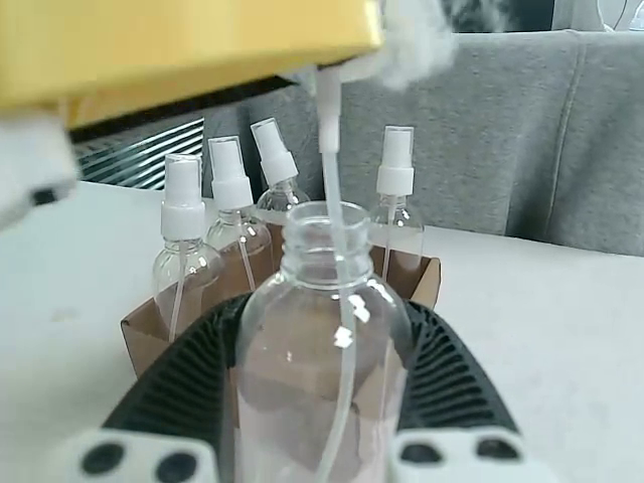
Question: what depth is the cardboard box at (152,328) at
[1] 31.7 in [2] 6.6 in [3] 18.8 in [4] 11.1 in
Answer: [4]

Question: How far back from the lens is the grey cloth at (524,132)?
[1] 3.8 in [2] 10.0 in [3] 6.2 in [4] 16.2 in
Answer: [4]

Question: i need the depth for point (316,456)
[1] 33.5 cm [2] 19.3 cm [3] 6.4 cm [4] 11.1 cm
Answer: [4]

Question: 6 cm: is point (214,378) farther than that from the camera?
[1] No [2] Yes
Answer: [2]

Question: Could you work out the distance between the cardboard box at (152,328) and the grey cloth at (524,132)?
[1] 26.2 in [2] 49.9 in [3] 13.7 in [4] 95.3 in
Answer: [3]

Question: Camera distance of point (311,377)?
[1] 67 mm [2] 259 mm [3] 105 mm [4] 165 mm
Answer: [3]

